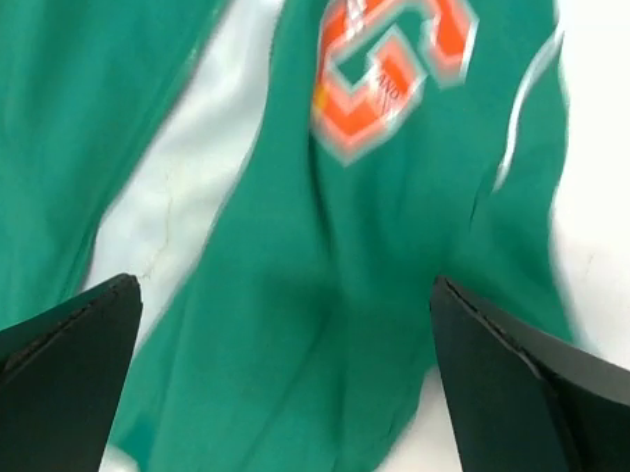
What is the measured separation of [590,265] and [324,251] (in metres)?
0.135

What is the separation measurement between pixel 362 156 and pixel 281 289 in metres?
0.082

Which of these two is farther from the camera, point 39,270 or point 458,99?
point 39,270

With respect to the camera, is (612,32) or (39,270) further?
(39,270)

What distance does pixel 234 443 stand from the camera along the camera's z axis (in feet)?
1.003

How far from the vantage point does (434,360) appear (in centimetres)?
28.9

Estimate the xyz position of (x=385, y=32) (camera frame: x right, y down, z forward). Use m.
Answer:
(0.034, -0.099, 0.262)

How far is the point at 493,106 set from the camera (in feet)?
0.859

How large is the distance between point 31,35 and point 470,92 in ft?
0.798

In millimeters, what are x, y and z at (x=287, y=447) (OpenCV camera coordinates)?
(-16, 118, 303)

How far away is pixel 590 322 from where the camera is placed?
28.2 cm

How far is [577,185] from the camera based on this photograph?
0.895 feet

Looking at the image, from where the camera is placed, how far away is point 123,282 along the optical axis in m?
0.137

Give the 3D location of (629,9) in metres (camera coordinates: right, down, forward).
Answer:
(0.149, -0.108, 0.256)

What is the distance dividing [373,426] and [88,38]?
26.9 centimetres

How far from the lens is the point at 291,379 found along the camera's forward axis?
11.81 inches

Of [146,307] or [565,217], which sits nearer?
[565,217]

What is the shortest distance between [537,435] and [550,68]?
22.2cm

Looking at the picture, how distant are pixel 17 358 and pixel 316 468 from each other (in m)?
0.249

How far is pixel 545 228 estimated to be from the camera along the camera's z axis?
0.903 feet

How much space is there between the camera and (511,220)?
0.277m
